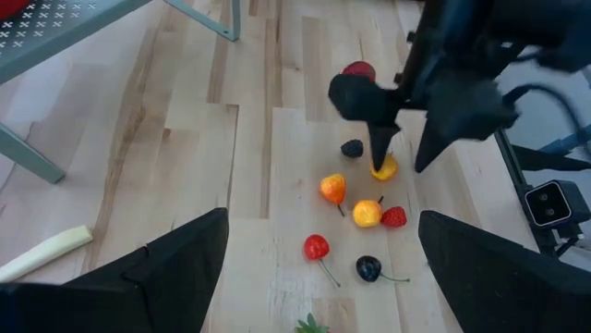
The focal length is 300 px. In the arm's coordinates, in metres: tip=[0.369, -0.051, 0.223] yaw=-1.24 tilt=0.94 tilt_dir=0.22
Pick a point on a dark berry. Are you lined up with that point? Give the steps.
Dark berry: at (352, 149)
Going straight down, the gripper lands at: (279, 311)
Error right in the picture ~ 0.080 m
Error up in the picture ~ 0.175 m
Picture right, in the arm's axes = (cos(yaw), sin(yaw)) = (cos(-1.24), sin(-1.24)) = (0.325, -0.946)
Picture up, in the arm's axes = (-sin(yaw), cos(yaw)) = (0.946, 0.325)
Move = error right * picture right + error up * picture up = 0.080 * (0.325, -0.946) + 0.175 * (0.946, 0.325) = (0.192, -0.019) m
Target = tip + move = (0.369, -0.051) + (0.192, -0.019) = (0.561, -0.070) m
Distance to move = sqrt(0.192**2 + (-0.019)**2) = 0.193 m
Lined up (within 0.02 m)? 0.193 >= 0.02, so no
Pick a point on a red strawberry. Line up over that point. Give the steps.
Red strawberry: at (394, 215)
Going straight down, the gripper lands at: (279, 311)
Error right in the picture ~ 0.121 m
Error up in the picture ~ 0.093 m
Picture right, in the arm's axes = (cos(yaw), sin(yaw)) = (cos(-1.24), sin(-1.24)) = (0.325, -0.946)
Picture up, in the arm's axes = (-sin(yaw), cos(yaw)) = (0.946, 0.325)
Move = error right * picture right + error up * picture up = 0.121 * (0.325, -0.946) + 0.093 * (0.946, 0.325) = (0.127, -0.084) m
Target = tip + move = (0.369, -0.051) + (0.127, -0.084) = (0.496, -0.135) m
Distance to move = sqrt(0.127**2 + (-0.084)**2) = 0.152 m
Lined up before moving (within 0.02 m)? 0.152 >= 0.02, so no
